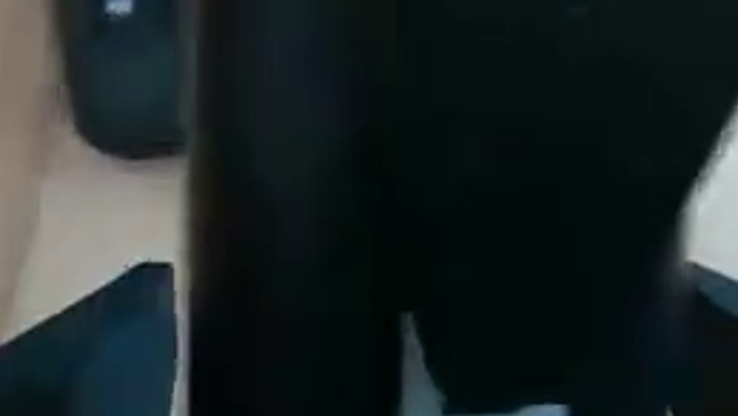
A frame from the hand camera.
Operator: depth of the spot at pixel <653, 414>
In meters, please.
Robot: 0.075 m.
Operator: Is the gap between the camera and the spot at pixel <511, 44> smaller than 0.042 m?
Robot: No.
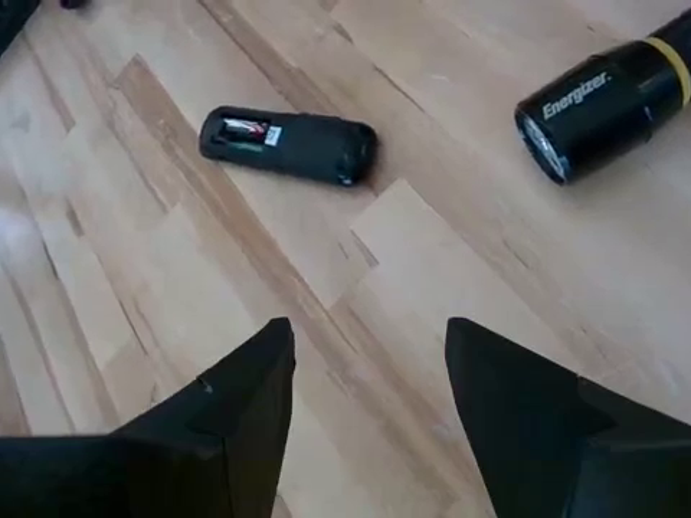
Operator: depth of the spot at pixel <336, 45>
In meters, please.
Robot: 0.324 m.
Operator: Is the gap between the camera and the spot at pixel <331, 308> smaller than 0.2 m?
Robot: No.
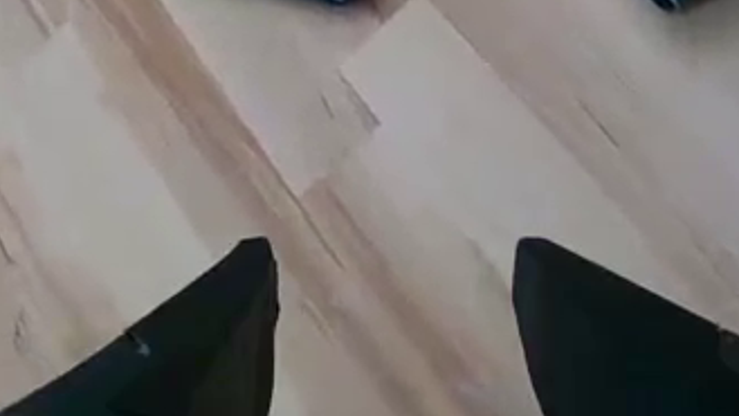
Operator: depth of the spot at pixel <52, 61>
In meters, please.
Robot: 0.338 m.
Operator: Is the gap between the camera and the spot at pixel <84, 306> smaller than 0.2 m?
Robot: No.
